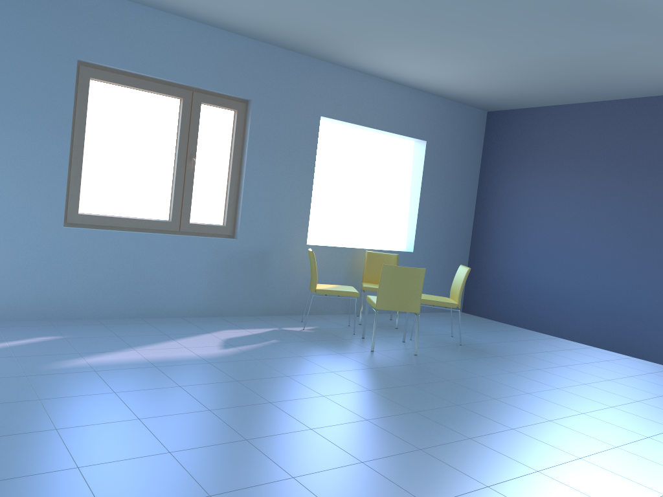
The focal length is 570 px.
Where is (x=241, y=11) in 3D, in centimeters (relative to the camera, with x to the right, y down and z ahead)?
(-69, -181, 440)

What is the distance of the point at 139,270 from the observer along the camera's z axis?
473 centimetres

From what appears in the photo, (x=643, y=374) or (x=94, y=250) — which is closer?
(x=94, y=250)

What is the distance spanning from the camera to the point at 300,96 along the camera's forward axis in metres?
5.44

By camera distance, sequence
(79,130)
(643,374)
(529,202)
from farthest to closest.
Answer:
1. (529,202)
2. (643,374)
3. (79,130)

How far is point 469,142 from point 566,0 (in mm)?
3415

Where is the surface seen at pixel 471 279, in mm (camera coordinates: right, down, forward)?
(1734, 388, 7101)

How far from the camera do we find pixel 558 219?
621 centimetres

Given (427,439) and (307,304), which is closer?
(427,439)

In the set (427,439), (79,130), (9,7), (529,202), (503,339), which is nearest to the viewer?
(427,439)

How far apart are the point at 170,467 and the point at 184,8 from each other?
140 inches

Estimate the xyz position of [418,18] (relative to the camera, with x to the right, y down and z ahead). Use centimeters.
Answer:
(62, -165, 411)

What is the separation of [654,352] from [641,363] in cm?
21

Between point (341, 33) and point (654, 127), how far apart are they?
3149mm

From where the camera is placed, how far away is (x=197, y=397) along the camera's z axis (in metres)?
3.04

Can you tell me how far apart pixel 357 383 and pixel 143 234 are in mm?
2242

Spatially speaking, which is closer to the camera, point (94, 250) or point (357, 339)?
point (94, 250)

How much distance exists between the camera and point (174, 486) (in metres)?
2.08

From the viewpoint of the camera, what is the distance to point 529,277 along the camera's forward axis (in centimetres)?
645

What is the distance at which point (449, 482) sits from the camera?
2362 millimetres

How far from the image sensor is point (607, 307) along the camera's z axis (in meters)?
5.72

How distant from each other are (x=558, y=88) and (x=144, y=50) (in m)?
3.85

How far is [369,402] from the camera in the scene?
3274mm
